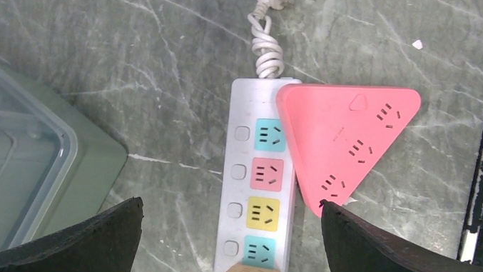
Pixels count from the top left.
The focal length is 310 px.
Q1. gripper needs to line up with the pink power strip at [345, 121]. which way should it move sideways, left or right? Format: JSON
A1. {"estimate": "right"}

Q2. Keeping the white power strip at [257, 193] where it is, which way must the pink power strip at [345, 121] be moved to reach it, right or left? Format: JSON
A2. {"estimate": "left"}

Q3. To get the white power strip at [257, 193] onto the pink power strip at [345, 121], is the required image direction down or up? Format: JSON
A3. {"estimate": "up"}

